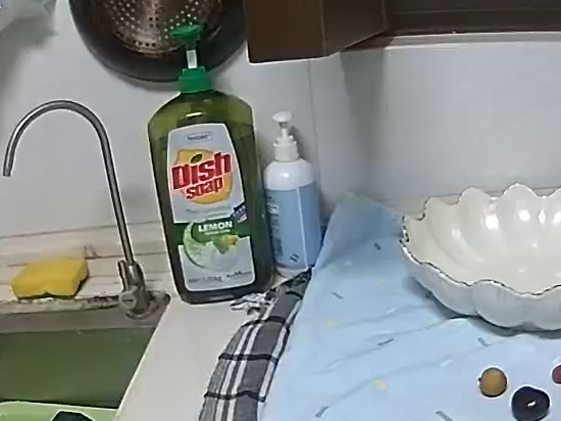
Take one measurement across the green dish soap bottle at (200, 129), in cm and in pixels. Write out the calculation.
Real span ≈ 29.5 cm
Endpoints: (184, 25), (228, 299)
Span in pixels = √((228 - 184)² + (299 - 25)²) = 278 px
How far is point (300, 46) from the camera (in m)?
0.42
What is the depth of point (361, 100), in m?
0.72
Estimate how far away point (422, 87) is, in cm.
71.6
